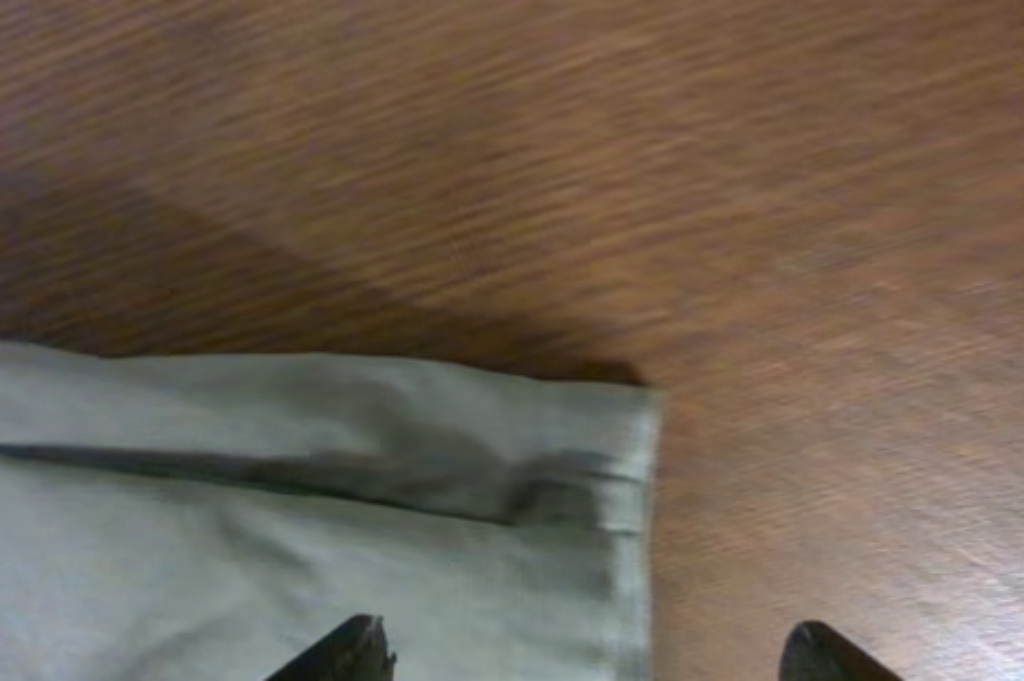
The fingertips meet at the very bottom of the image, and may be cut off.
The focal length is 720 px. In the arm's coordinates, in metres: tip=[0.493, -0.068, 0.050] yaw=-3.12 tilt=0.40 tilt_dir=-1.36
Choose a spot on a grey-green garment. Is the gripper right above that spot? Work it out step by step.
Grey-green garment: pixel (159, 508)
Spot straight below the gripper: (606, 549)
Error right in the picture: about -0.101 m
Error up in the picture: about 0.006 m
Picture right, in the arm's axes = (cos(yaw), sin(yaw)) = (cos(-3.12), sin(-3.12)) = (-1.000, -0.022)
Picture up, in the arm's axes = (-sin(yaw), cos(yaw)) = (0.022, -1.000)
Move = error right * picture right + error up * picture up = -0.101 * (-1.000, -0.022) + 0.006 * (0.022, -1.000) = (0.101, -0.004) m
Target = tip + move = (0.493, -0.068) + (0.101, -0.004) = (0.594, -0.072) m
Distance to move = sqrt(0.101^2 + (-0.004)^2) = 0.101 m
Lined up (within 0.02 m)? 0.101 >= 0.02, so no
